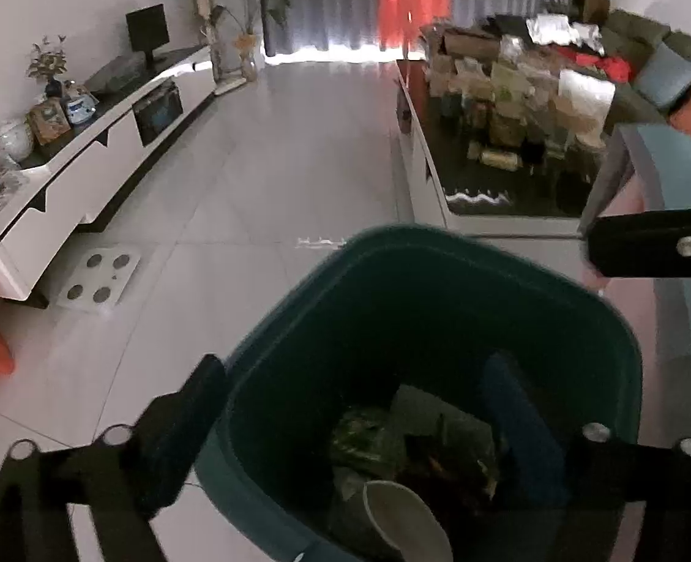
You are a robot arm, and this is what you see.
Looking through the camera, the teal bin @ (621, 343) is about 16 cm away.
The depth offset of the spot at pixel (287, 96) relative to the spot at pixel (472, 140) is 146 cm.
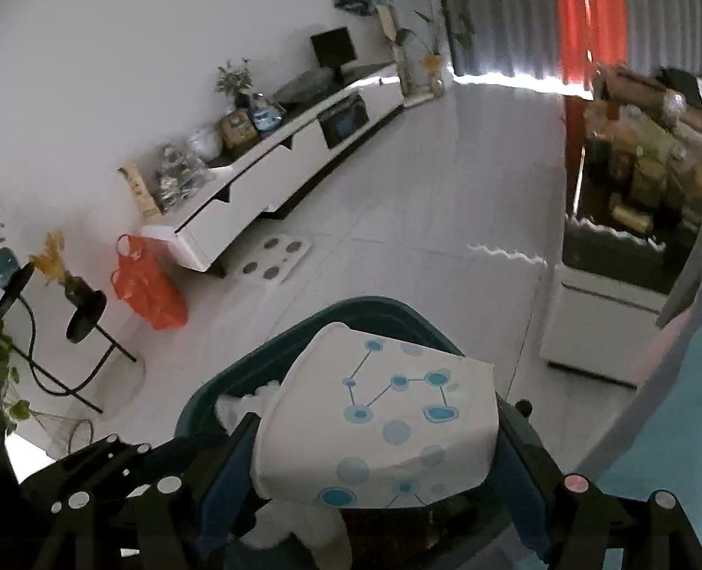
Looking through the camera, the squashed paper cup @ (385, 428) is about 10 cm away.
